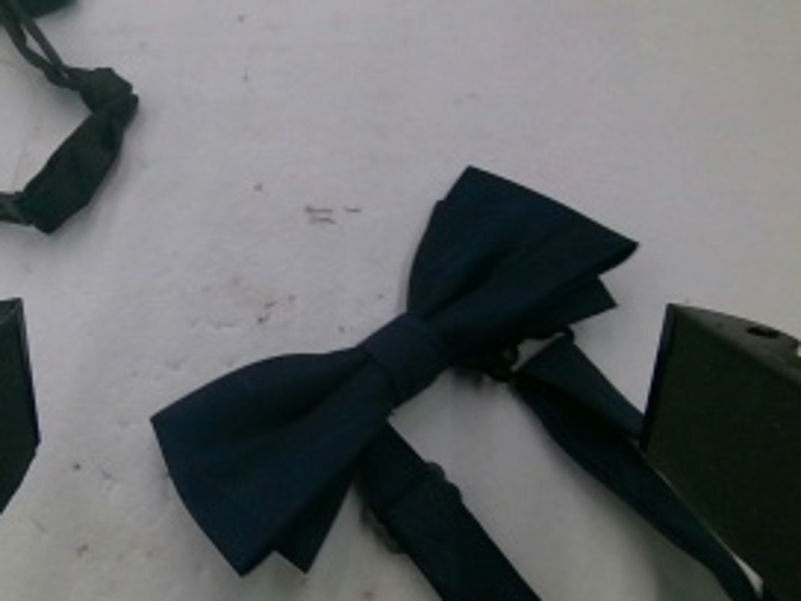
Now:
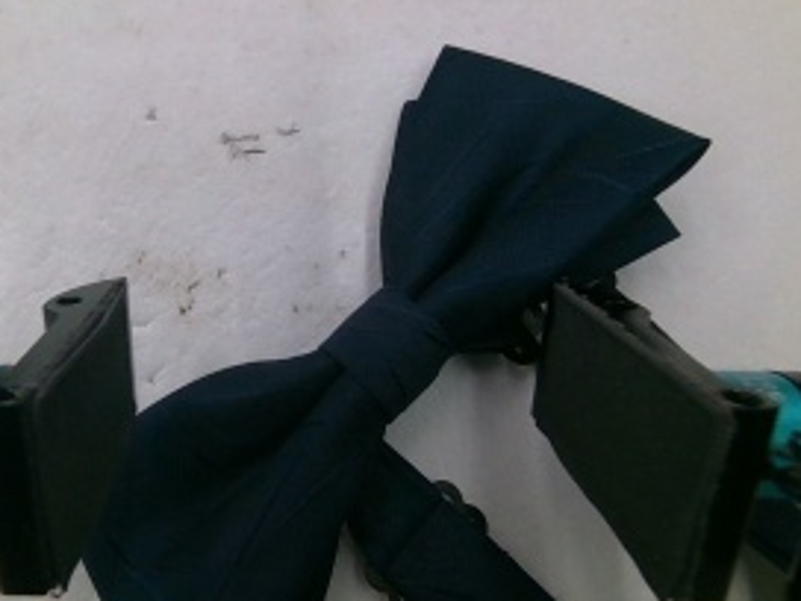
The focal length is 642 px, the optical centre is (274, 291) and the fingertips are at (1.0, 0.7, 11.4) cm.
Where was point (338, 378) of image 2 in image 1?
[365, 364]
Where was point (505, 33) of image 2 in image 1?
[513, 165]
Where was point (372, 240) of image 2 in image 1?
[402, 288]
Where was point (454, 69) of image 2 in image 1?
[473, 181]
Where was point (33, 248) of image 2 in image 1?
[161, 265]
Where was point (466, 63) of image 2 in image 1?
[481, 179]
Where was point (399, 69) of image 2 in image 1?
[435, 179]
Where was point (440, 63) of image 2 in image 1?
[463, 177]
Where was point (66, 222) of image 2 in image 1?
[186, 250]
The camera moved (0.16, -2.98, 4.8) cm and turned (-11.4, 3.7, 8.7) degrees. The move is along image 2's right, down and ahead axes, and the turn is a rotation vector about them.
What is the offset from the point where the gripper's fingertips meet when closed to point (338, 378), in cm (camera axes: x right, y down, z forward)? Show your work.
In image 1: (365, 364)
Lens distortion: small
Corrected for the turn = (365, 364) rotated by (11.4, -3.7, -8.7) degrees = (323, 225)
Shift in y = 225 − 378 = -153 px
Pixels from centre = 225 − 291 = -66 px
Depth = (focal length × move down − pixels from centre × move ahead) ÷ shift = (642 × (-2.98) − (-66) × 4.8) ÷ (-153) = (-1913.16 − (-316.8)) ÷ (-153) = -1596.36 ÷ (-153) = 10.4 cm
Right of the camera = (x − centre x) × depth ÷ focal length = (338 − 274) × 10.4 ÷ 642 = 1.0 cm
Down from the camera = (y − centre y) × depth ÷ focal length = (378 − 291) × 10.4 ÷ 642 = 1.4 cm
Offset = (right, down, depth) − fingertips = (1.0, 1.4, 10.4) − (1.0, 0.7, 11.4) = (0.0, 0.7, -1.0) cm
Would the fingertips close on that exact spot? yes
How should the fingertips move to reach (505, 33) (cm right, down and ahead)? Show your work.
In image 1: (513, 165)
Lens distortion: small
Corrected for the turn = (513, 165) rotated by (11.4, -3.7, -8.7) degrees = (449, -4)
Shift in x = 449 − 505 = -56 px
Pixels from centre = 449 − 274 = 175 px
Depth = (focal length × move right − pixels from centre × move ahead) ÷ shift = (642 × 0.16 − 175 × 4.8) ÷ (-56) = (102.72 − 840) ÷ (-56) = -737.28 ÷ (-56) = 13.2 cm
Right of the camera = (x − centre x) × depth ÷ focal length = (505 − 274) × 13.2 ÷ 642 = 4.7 cm
Down from the camera = (y − centre y) × depth ÷ focal length = (33 − 291) × 13.2 ÷ 642 = -5.3 cm
Offset = (right, down, depth) − fingertips = (4.7, -5.3, 13.2) − (1.0, 0.7, 11.4) = (3.7, -6.0, 1.8) cm
Would the fingertips close on that exact spot? no
